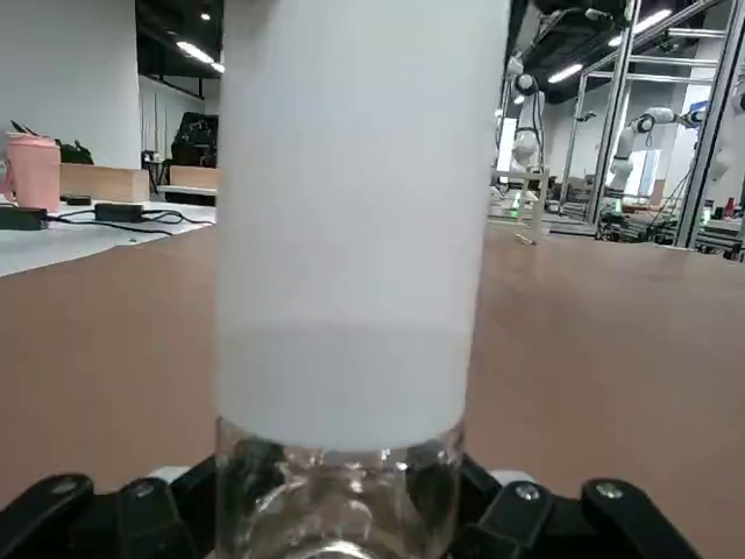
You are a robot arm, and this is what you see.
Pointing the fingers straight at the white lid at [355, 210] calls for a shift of 6 millimetres right and 73 millimetres up.
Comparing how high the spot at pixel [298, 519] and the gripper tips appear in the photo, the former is lower.
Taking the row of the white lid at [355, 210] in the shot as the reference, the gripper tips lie below it.
